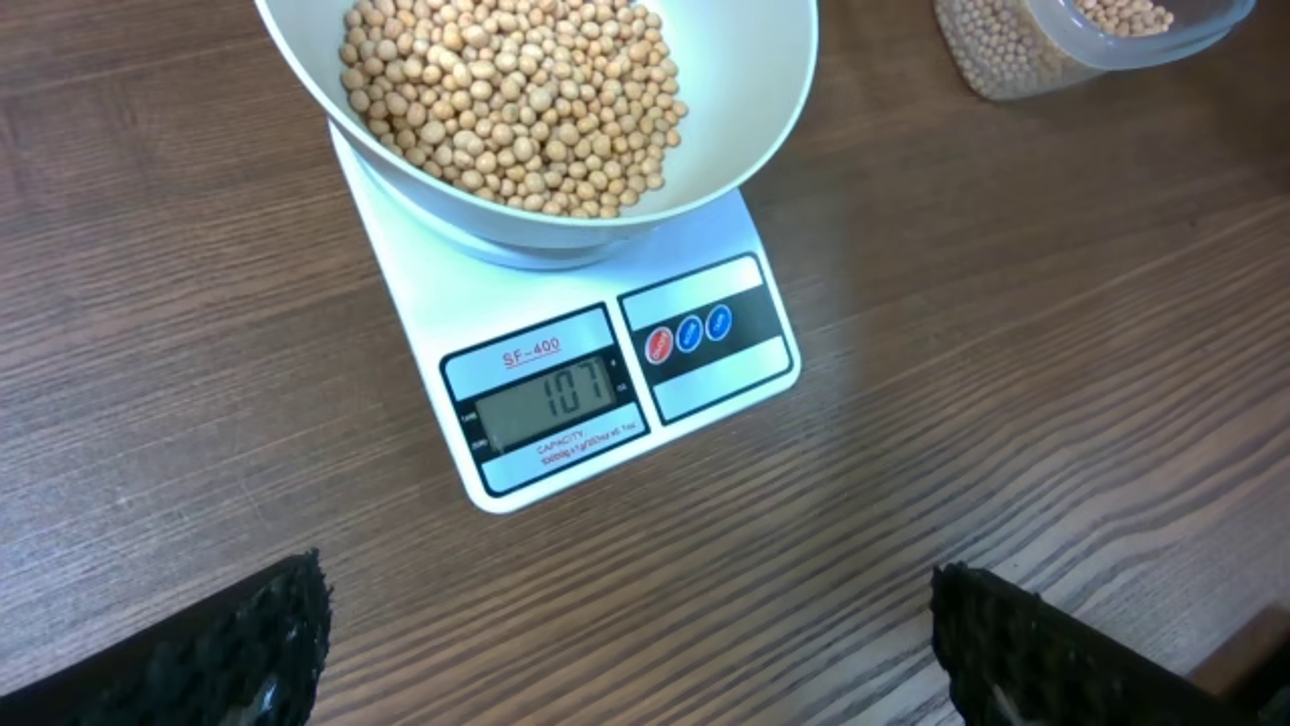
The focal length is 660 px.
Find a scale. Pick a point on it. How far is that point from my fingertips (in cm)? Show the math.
Where the fingertips would meet: pixel (641, 596), depth: about 9.5 cm
Scale: pixel (593, 349), depth: about 25.7 cm
Ahead = object depth - fingertip depth = 25.7 - 9.5 = 16.2 cm
Right of the fingertips: about -2.0 cm
Down from the fingertips: about -4.0 cm
Distance = sqrt(ahead^2 + right^2 + down^2) = sqrt(16.2^2 + (-2.0)^2 + (-4.0)^2) = 16.8 cm
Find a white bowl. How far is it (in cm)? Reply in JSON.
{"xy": [746, 41], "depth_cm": 23.9}
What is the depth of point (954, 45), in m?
0.362
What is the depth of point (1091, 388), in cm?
36.2
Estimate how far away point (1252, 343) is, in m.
0.412
